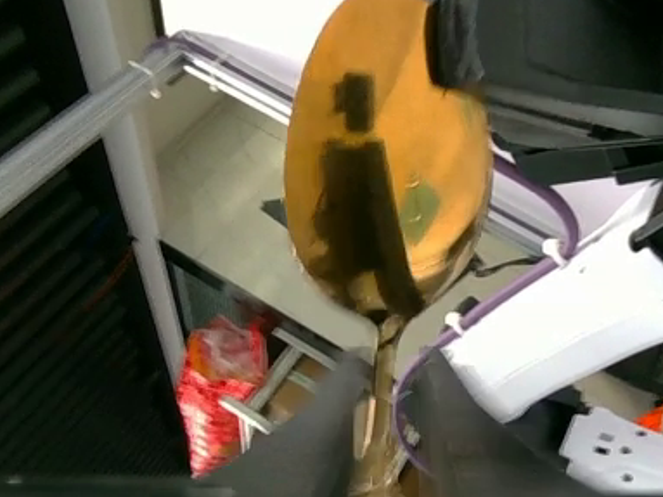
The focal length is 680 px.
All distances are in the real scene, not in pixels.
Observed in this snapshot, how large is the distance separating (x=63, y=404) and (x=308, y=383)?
4.647 ft

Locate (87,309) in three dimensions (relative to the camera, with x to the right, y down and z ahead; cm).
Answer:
(-122.3, 31.0, 352.9)

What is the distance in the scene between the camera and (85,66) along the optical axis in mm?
2498

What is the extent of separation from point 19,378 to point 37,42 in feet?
5.379

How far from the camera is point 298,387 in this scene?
123.42 inches

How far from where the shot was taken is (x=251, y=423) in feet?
9.971

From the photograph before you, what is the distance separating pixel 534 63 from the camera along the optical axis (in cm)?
10.3

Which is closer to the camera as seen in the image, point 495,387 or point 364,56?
point 364,56

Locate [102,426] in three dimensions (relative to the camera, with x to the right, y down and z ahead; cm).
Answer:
(-134.9, 106.3, 410.2)

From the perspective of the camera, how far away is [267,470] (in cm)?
8.2

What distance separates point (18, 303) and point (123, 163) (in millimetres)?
759

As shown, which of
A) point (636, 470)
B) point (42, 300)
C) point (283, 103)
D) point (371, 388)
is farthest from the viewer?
point (42, 300)

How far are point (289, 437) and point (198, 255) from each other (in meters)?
3.422

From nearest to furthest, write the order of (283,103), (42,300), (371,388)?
(371,388) → (283,103) → (42,300)

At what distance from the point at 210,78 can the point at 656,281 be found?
73.5cm

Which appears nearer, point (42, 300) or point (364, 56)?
point (364, 56)

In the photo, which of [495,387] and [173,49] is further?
[173,49]

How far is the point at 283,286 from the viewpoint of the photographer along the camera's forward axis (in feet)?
10.929

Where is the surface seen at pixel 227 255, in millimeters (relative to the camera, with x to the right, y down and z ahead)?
(-510, 38, 3446)

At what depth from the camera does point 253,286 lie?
10.978 feet

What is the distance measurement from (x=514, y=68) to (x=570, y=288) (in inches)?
9.75

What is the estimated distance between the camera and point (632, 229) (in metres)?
0.288

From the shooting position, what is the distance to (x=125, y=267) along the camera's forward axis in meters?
3.630
